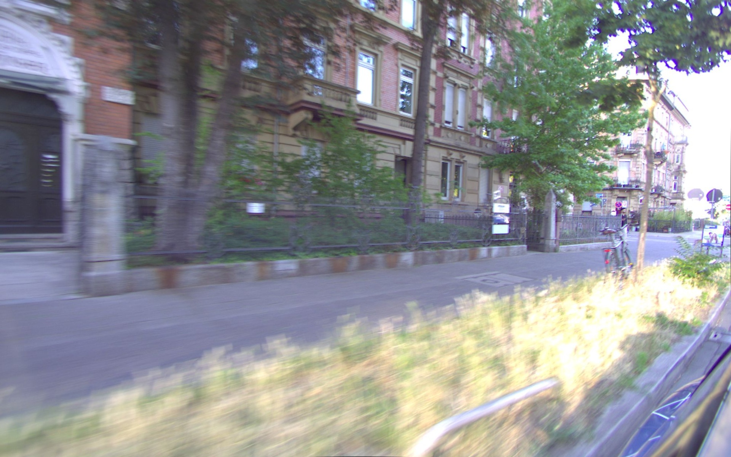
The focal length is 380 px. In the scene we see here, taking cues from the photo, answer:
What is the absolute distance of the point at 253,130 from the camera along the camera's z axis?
574cm

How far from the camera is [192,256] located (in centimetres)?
573

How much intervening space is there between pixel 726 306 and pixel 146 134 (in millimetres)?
13362

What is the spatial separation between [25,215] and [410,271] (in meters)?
8.38

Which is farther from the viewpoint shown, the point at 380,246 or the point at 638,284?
the point at 380,246

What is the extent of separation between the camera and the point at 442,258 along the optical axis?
9.04 metres

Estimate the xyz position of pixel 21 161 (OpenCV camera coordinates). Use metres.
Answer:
(-7.29, -1.30, 8.13)

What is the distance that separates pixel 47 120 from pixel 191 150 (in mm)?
4710

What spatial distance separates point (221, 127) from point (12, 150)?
577 cm

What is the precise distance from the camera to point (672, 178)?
169ft

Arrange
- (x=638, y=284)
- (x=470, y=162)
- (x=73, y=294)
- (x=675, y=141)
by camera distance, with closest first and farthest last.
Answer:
(x=73, y=294)
(x=638, y=284)
(x=470, y=162)
(x=675, y=141)

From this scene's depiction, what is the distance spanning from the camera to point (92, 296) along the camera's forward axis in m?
4.63

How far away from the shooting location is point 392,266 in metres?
7.91

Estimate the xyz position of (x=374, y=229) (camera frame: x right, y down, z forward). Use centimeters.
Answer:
(36, 12, 957)

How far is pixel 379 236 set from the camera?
7972 millimetres

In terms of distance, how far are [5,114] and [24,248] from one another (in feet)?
9.15

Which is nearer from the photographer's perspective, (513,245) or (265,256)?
(265,256)

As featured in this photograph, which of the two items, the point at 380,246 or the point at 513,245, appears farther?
the point at 513,245

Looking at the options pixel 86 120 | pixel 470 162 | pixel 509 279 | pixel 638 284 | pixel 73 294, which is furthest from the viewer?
pixel 470 162

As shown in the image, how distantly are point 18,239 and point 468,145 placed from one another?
1698cm

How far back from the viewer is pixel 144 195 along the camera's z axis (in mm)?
5148

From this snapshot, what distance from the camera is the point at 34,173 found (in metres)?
8.26

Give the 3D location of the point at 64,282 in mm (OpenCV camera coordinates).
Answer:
(-4101, 772, 5237)
